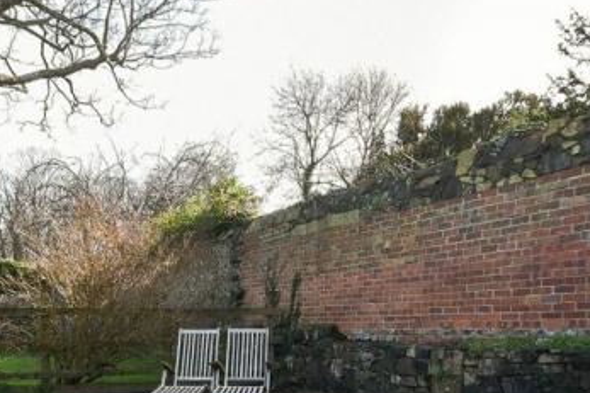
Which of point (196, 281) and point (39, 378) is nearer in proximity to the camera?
point (39, 378)

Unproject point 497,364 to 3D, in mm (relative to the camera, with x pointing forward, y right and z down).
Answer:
(6206, 1694, 1446)

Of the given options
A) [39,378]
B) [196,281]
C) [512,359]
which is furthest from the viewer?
[196,281]

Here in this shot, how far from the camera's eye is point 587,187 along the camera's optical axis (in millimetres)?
5904

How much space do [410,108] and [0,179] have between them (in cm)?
1649

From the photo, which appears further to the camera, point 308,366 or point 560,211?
point 308,366

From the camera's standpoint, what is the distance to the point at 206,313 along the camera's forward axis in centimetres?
844

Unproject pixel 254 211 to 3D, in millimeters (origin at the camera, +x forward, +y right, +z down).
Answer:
(11975, -711, 269)

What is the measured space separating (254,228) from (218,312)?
2255 mm

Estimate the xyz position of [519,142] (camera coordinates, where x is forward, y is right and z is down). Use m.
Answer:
(6.56, 1.90, -0.45)

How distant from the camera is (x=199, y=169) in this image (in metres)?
19.8

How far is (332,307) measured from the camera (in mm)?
8660

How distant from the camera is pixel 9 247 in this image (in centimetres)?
2866

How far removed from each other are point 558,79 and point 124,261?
51.9ft

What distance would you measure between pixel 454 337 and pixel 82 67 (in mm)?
7149

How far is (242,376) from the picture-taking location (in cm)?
715

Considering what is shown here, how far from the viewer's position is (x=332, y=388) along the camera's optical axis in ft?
26.8

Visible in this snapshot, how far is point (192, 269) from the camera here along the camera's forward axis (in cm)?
1112

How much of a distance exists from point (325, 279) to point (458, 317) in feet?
7.32

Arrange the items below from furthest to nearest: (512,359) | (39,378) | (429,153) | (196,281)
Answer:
(429,153), (196,281), (39,378), (512,359)

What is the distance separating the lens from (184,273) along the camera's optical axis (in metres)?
10.3

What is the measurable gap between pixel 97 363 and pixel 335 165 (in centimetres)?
1844

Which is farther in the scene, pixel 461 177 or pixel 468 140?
pixel 468 140
